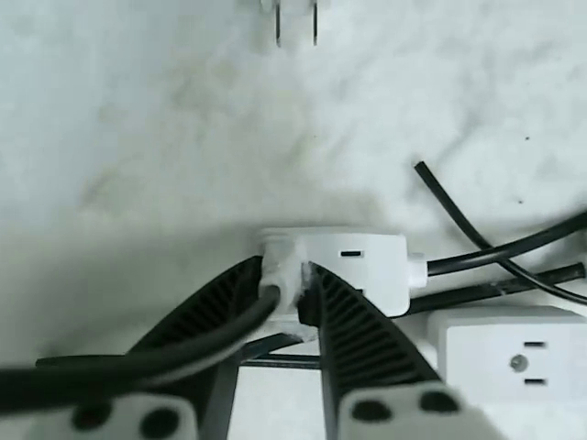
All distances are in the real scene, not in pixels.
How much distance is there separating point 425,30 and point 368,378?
122 millimetres

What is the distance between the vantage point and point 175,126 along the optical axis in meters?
0.14

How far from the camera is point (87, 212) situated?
0.14 m

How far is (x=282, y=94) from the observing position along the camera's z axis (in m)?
0.15

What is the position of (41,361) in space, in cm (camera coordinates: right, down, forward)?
(-8.9, 4.8, 14.1)

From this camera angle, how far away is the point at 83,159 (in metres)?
0.14

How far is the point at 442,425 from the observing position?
2.83 inches

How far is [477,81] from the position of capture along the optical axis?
0.15 metres

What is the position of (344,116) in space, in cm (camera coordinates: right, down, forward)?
(1.5, -3.7, 14.7)

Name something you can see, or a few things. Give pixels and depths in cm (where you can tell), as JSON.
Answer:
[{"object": "white outlet socket", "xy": [354, 270], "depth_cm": 13.5}, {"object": "white two-prong plug", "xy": [282, 296]}]

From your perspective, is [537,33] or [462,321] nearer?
[462,321]

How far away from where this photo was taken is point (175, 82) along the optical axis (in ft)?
0.47

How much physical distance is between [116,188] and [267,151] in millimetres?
53

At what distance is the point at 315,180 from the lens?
5.76 inches

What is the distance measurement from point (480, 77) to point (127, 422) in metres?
0.15
